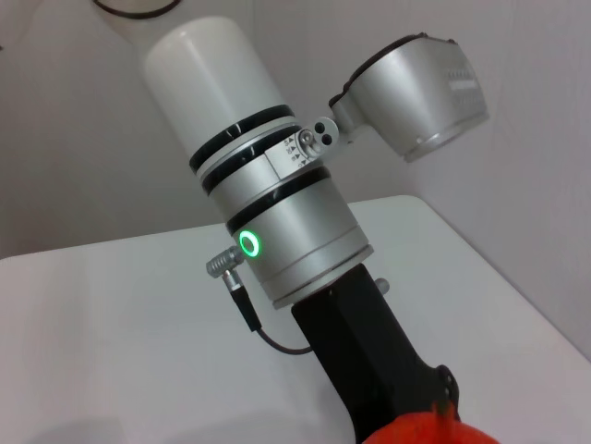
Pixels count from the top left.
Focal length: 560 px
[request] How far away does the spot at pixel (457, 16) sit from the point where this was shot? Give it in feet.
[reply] 2.2 ft
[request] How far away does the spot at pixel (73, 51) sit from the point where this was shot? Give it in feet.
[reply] 4.4 ft
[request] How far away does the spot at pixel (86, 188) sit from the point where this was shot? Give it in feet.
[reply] 5.1 ft
